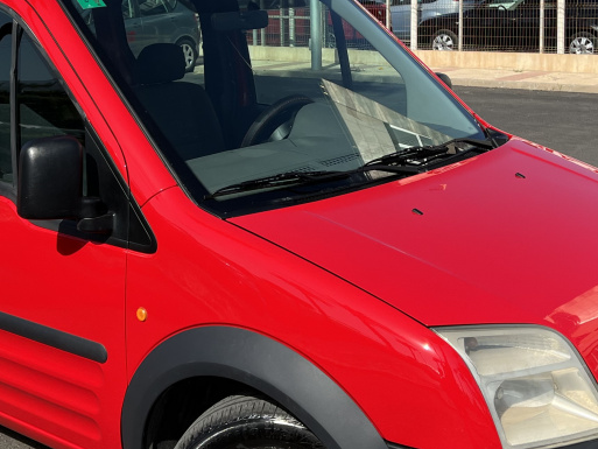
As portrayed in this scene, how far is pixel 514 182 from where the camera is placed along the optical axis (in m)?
3.32

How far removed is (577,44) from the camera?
64.5 feet

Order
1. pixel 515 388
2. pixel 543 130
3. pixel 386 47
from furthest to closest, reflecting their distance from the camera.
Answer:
1. pixel 543 130
2. pixel 386 47
3. pixel 515 388

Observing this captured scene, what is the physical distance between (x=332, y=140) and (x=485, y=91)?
46.8 feet

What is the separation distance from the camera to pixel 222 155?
3101mm

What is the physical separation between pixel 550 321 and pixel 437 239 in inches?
15.1

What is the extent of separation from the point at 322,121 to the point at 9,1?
1.06 metres

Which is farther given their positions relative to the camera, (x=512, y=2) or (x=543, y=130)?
(x=512, y=2)

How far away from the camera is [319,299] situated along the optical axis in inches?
99.1

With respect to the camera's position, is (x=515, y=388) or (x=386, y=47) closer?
(x=515, y=388)

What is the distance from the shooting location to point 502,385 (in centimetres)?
245

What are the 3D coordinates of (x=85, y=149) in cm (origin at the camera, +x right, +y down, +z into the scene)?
(-61, -21, 301)

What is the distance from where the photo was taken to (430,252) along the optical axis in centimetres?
270

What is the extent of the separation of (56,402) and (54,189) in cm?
81

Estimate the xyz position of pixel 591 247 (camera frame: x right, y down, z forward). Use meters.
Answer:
(0.80, 0.06, 2.91)

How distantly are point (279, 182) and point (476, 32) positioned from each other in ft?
61.1

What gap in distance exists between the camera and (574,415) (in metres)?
2.52

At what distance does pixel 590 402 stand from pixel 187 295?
1.03 m

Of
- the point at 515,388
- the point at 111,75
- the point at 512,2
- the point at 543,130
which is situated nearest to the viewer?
the point at 515,388

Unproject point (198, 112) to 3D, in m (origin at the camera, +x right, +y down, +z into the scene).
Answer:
(-0.31, -0.34, 3.22)

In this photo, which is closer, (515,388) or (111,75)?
(515,388)

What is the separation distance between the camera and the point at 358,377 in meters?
2.48

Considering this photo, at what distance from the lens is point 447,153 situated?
3.53 meters
